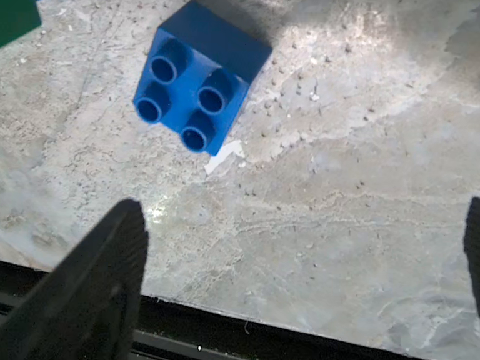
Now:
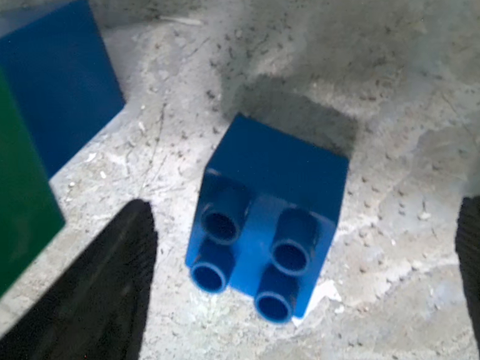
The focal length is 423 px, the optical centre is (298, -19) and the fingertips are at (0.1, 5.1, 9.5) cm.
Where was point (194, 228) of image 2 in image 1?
[140, 78]
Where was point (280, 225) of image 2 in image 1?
[208, 78]
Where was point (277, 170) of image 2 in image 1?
[209, 40]
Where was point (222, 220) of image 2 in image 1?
[164, 64]
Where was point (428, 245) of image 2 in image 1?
[314, 121]
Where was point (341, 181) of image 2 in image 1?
[257, 60]
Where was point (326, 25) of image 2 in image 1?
out of view
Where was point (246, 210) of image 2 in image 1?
[184, 64]
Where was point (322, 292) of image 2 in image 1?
[231, 148]
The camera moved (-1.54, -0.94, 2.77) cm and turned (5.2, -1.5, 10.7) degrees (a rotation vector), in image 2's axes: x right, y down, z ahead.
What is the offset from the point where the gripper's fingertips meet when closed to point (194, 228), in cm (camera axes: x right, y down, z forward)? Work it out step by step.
In image 1: (140, 78)
Lens distortion: small, but non-square pixels can throw off triangulation
Estimated depth ≈ 9.9 cm
Right of the camera ≈ -2.5 cm
Down from the camera ≈ 5.4 cm
Offset = (right, down, depth) - fingertips = (-2.5, 5.4, 9.9) - (0.1, 5.1, 9.5) = (-2.6, 0.3, 0.4) cm
Between the fingers? maybe
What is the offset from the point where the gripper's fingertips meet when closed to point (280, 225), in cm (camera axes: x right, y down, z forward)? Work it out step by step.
In image 1: (208, 78)
Lens distortion: small
Without the rotation = (208, 78) rotated by (-5.2, 1.5, -10.7) degrees = (241, 133)
Shift in y = 133 - 225 = -92 px
Pixels from centre = 133 - (-19) = 152 px
Depth = (focal length × move down - pixels from centre × move ahead) / shift = (423 × (-0.94) - 152 × 2.77) / (-92) = (-397.62 - 421.04) / (-92) = -818.66 / (-92) = 8.9 cm
Right of the camera ≈ -0.4 cm
Down from the camera ≈ 4.8 cm
Offset = (right, down, depth) - fingertips = (-0.4, 4.8, 8.9) - (0.1, 5.1, 9.5) = (-0.5, -0.3, -0.6) cm
Between the fingers? yes
